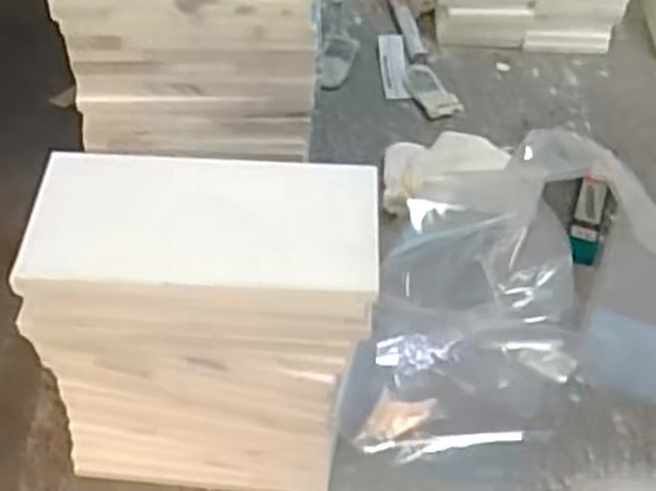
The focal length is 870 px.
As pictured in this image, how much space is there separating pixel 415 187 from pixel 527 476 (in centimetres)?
21.5

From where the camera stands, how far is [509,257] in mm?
609

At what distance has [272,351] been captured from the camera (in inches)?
15.71

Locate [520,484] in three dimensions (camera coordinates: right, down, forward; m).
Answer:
(0.116, 0.144, 0.514)

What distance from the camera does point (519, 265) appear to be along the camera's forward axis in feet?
2.00

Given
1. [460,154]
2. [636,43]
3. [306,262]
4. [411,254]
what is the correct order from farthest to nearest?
[636,43] → [460,154] → [411,254] → [306,262]

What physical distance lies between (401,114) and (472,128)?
6.0 centimetres

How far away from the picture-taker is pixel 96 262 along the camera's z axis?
0.36 meters

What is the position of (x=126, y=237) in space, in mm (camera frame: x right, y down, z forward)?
(-85, -3, 374)

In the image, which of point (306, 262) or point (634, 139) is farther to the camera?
point (634, 139)

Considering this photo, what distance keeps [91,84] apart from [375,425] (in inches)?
11.06

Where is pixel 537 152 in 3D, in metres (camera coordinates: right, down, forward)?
(0.151, -0.067, 0.627)

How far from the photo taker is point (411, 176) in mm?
631

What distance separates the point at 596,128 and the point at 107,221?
1.559ft

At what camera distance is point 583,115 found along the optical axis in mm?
731

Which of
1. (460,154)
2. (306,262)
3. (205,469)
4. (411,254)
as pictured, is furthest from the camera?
(460,154)

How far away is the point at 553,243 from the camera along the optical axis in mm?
627

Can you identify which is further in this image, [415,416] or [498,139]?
[498,139]

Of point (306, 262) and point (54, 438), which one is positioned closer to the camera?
point (306, 262)

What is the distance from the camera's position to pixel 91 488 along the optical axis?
20.18 inches

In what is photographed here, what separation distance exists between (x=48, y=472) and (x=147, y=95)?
0.24 m

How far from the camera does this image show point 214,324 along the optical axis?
386 mm
